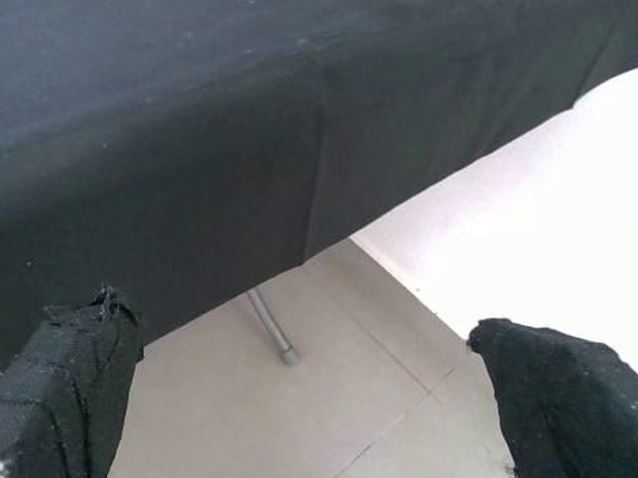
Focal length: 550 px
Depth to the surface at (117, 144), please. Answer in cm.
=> 19.1cm.
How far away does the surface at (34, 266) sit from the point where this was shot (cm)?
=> 19.3cm.
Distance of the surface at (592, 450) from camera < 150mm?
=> Yep.
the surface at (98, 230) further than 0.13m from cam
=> Yep.
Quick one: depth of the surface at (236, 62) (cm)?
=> 22.4cm.
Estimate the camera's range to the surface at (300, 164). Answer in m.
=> 0.266m.
